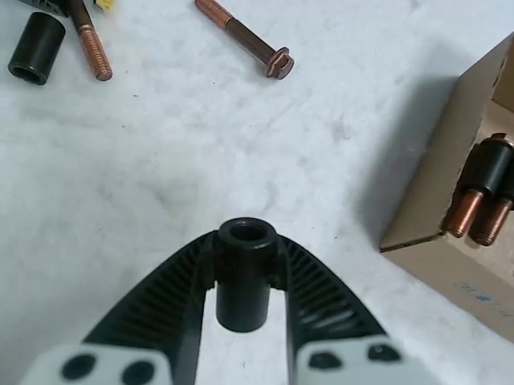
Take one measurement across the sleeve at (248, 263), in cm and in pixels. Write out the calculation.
Physical size ≈ 4.1 cm
Endpoints: (248, 218), (248, 331)
Size in the image = 331 - 218 = 113 px
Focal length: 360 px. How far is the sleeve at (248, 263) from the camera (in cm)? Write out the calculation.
Distance = focal length * physical size / size in the image = 360 * 4.1 / 113 = 13.1 cm
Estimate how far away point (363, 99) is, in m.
0.223
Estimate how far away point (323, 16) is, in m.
0.237
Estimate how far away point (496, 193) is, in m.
0.204
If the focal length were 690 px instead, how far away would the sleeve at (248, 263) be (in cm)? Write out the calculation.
Distance = focal length * physical size / size in the image = 690 * 4.1 / 113 = 25.0 cm
